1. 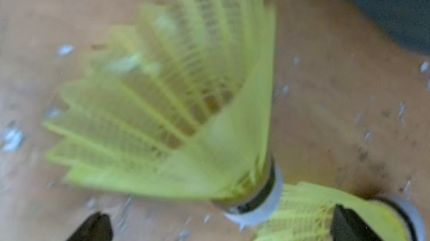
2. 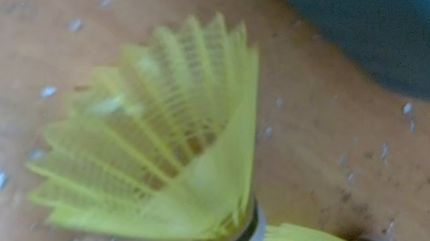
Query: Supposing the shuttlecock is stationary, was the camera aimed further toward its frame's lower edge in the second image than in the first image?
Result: no
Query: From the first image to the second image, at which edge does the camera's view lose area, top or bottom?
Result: bottom
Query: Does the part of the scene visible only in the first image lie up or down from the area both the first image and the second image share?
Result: down
